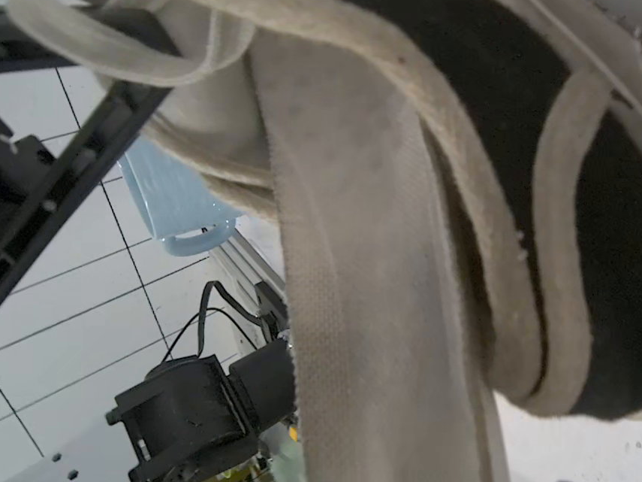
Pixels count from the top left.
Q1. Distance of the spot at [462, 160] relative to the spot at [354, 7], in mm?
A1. Best guess: 33 millimetres.

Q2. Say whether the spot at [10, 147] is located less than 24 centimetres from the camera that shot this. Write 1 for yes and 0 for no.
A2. 1

